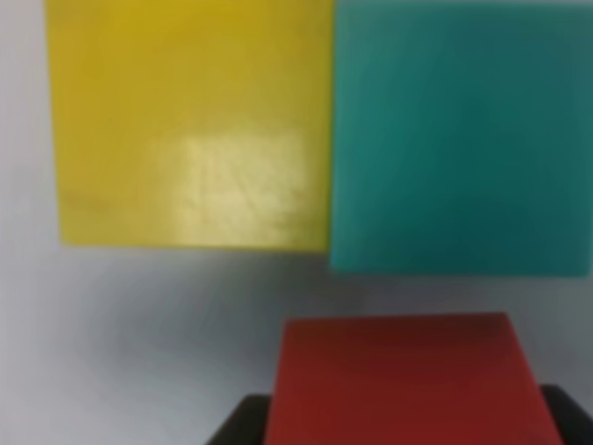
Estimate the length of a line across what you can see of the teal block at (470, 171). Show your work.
Real size ≈ 3.6 cm
Edges: (468, 273), (475, 2)
Apparent size = √((475 − 468)² + (273 − 2)²) = 271 px
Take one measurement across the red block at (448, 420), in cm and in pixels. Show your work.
Real size ≈ 3.9 cm
Edges: (269, 420), (550, 420)
Apparent size = 550 − 269 = 281 px
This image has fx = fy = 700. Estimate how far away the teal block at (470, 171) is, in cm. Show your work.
Distance from the camera = focal length × real size / apparent size = 700 × 3.6 / 271 = 9.3 cm
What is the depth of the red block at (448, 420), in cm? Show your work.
Distance from the camera = focal length × real size / apparent size = 700 × 3.9 / 281 = 9.7 cm
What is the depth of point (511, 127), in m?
0.096
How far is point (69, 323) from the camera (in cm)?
15.4
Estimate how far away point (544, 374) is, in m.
0.158
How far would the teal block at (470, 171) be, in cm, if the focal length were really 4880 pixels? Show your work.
Distance from the camera = focal length × real size / apparent size = 4880 × 3.6 / 271 = 64.8 cm
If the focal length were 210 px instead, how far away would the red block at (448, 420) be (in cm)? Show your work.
Distance from the camera = focal length × real size / apparent size = 210 × 3.9 / 281 = 2.9 cm
